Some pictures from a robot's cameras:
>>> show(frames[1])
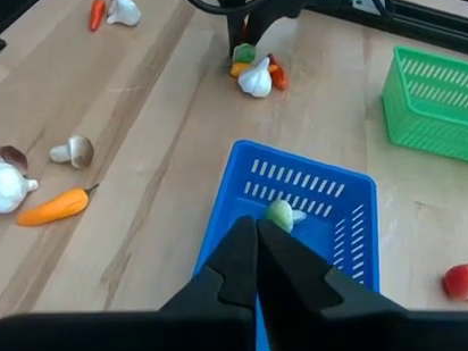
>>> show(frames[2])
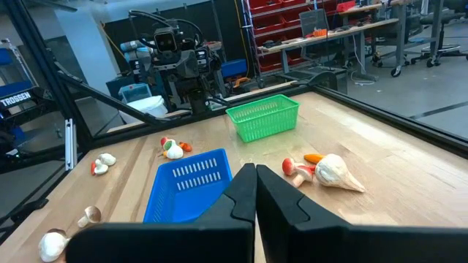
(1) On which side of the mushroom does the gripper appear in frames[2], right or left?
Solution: Right.
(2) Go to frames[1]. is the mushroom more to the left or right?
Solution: Left.
